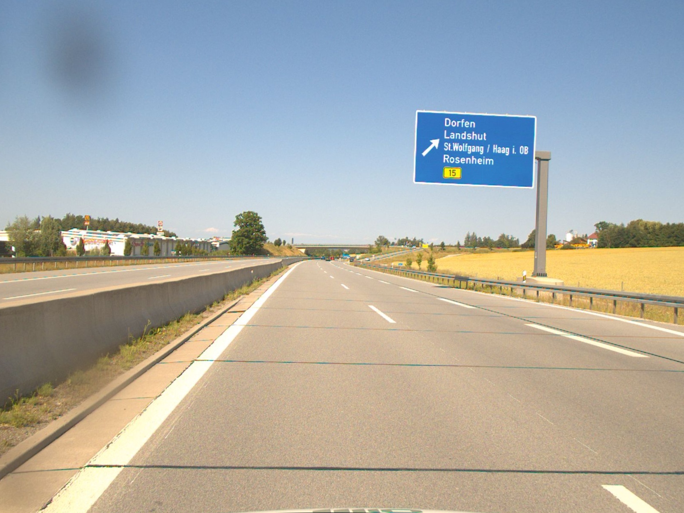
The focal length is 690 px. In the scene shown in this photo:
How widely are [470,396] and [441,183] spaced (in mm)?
32791

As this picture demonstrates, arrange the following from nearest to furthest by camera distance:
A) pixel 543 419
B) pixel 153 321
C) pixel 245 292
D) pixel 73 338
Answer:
pixel 543 419 < pixel 73 338 < pixel 153 321 < pixel 245 292

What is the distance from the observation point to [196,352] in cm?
1088

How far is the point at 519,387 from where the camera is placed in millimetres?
8322

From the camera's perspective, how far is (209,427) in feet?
20.4

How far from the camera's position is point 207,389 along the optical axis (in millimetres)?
7937

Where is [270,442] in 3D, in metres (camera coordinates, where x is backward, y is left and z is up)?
(-5.80, 0.60, -1.49)

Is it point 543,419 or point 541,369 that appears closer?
point 543,419

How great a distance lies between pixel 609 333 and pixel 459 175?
978 inches

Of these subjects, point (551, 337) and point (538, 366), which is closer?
point (538, 366)

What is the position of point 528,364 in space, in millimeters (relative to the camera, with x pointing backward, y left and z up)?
(-10485, -2815, -1555)

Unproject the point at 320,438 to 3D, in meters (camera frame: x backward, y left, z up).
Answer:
(-5.85, 0.18, -1.47)

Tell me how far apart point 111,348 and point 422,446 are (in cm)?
583

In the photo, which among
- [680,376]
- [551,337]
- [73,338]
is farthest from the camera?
[551,337]

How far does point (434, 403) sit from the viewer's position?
7320 mm

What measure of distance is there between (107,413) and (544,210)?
3658cm

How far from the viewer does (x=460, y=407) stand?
729 cm

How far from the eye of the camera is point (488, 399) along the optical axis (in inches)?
303

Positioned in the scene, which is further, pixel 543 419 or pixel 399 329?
pixel 399 329

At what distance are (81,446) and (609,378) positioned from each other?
22.5ft

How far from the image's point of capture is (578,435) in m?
6.18

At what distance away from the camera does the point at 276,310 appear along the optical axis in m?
19.4

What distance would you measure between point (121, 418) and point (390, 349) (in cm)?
600
